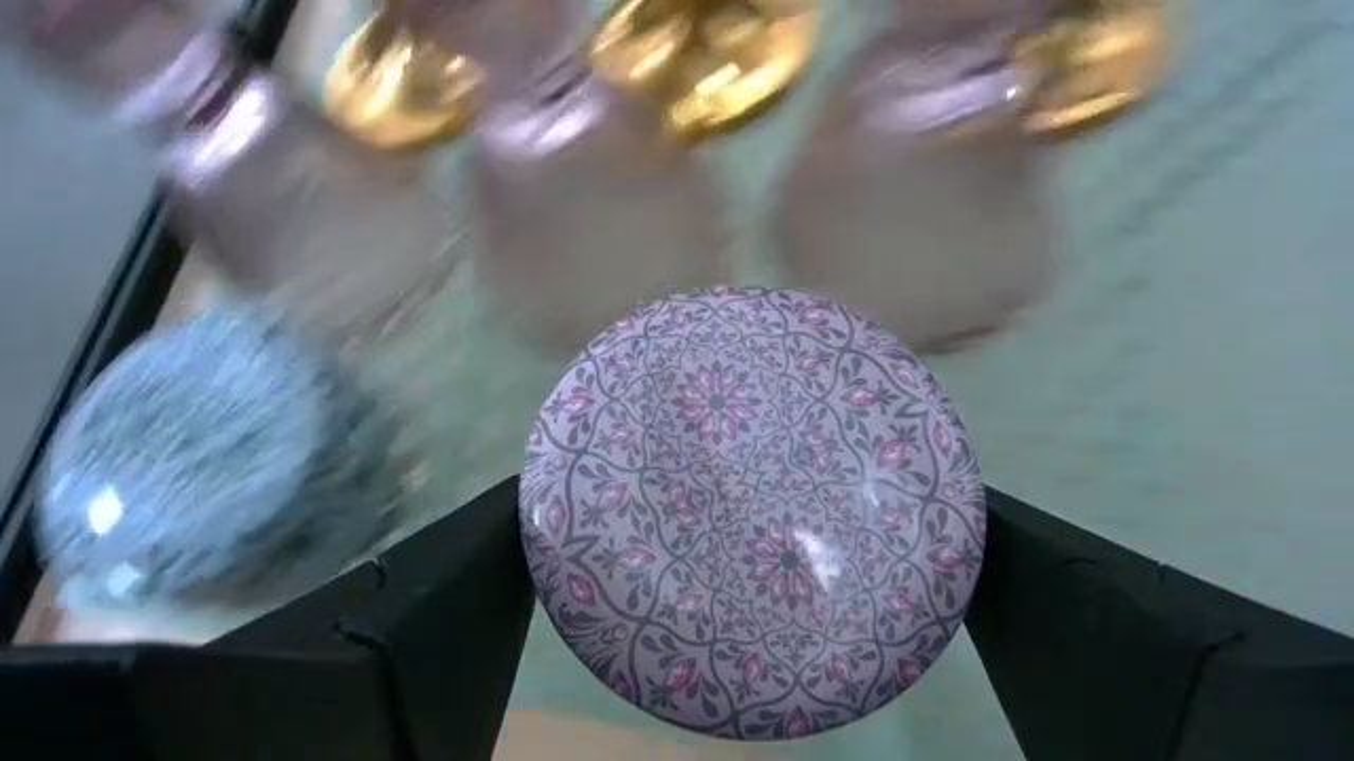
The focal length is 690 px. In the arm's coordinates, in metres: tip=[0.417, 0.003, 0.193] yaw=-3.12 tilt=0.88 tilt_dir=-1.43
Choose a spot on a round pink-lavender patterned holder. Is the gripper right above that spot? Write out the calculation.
Round pink-lavender patterned holder: pixel (752, 537)
Where the gripper would land: (746, 506)
Offset right in the image ≈ 0.002 m
Offset up in the image ≈ -0.013 m
Image right, in the arm's axes = (cos(yaw), sin(yaw)) = (cos(-3.12), sin(-3.12)) = (-1.000, -0.022)
Image up, in the arm's axes = (-sin(yaw), cos(yaw)) = (0.022, -1.000)
Move = offset right * image right + offset up * image up = 0.002 * (-1.000, -0.022) + (-0.013) * (0.022, -1.000) = (-0.002, 0.013) m
New position = tip + move = (0.417, 0.003) + (-0.002, 0.013) = (0.415, 0.016) m
Length of the move = sqrt((-0.002)^2 + 0.013^2) = 0.013 m
Lined up (within 0.02 m)? 0.013 < 0.02, so yes
